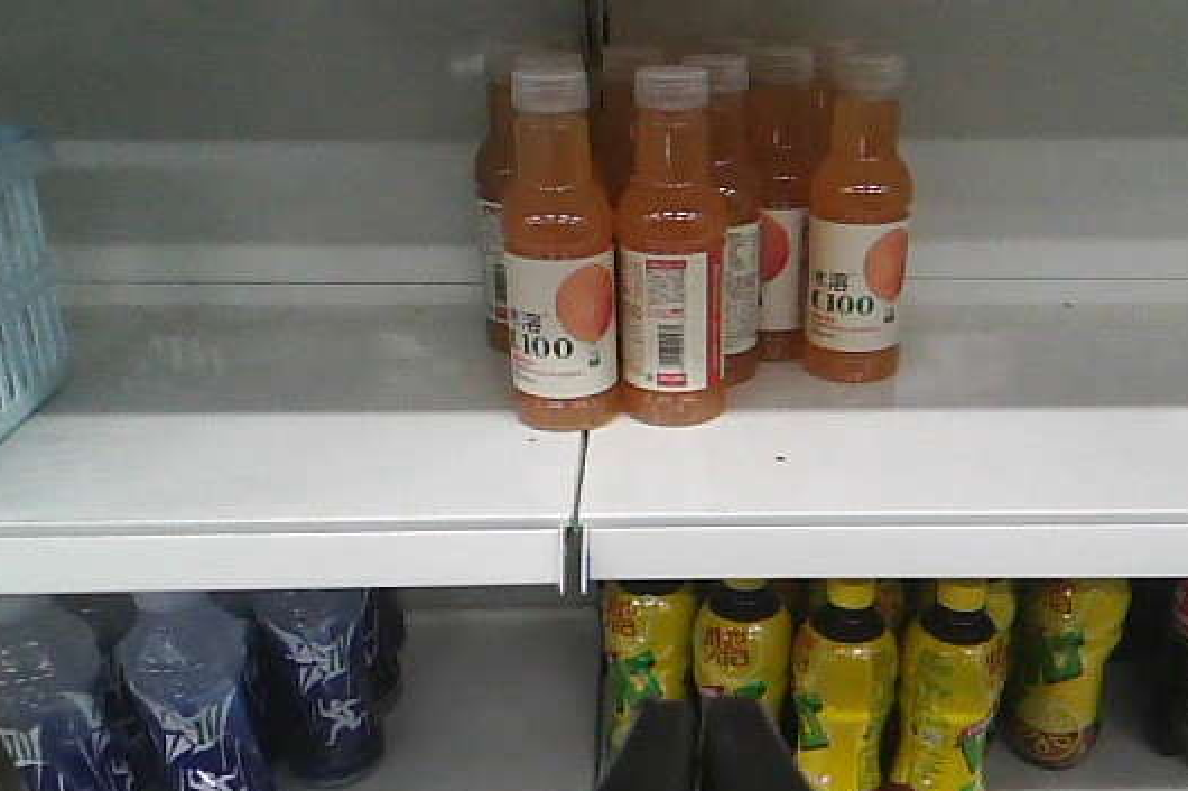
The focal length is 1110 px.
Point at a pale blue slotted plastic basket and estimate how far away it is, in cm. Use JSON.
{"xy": [25, 359], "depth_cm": 64.5}
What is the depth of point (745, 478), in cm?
60.6
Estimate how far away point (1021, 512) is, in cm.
57.4
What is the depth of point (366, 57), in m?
0.779
